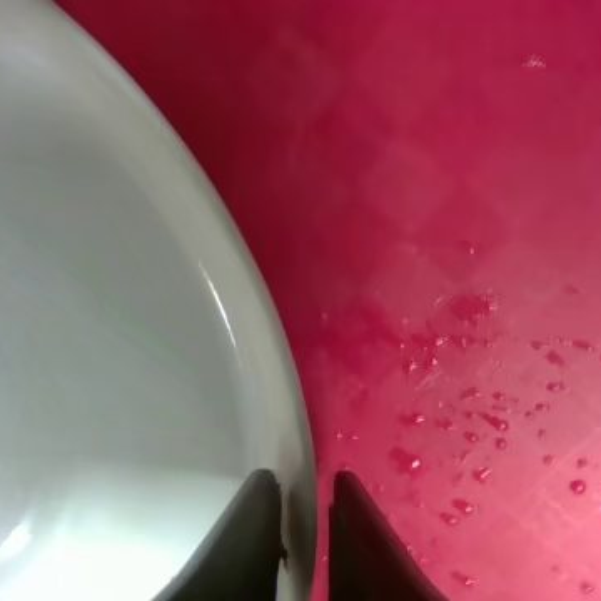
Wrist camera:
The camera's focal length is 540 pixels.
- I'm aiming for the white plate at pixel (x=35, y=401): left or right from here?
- left
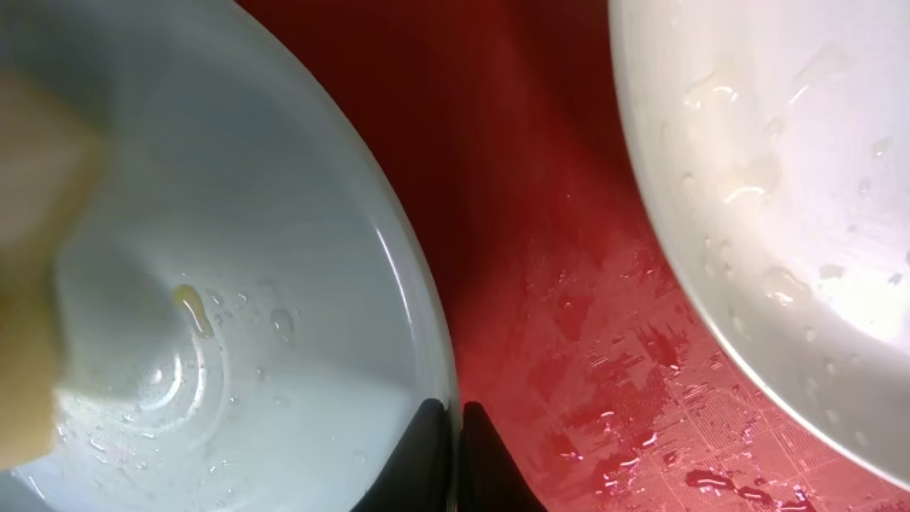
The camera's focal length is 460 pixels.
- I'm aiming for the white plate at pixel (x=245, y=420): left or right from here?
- left
